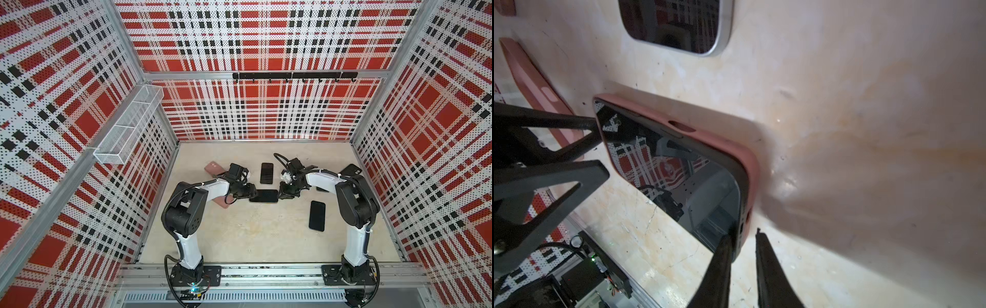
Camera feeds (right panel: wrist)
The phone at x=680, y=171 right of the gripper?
No

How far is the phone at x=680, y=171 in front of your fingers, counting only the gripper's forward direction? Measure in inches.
~1.1 inches

